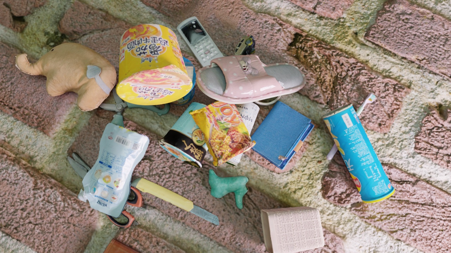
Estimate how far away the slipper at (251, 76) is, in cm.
70.3
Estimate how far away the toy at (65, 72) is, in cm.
74.6
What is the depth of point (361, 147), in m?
0.674
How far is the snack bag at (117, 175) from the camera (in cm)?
71.5
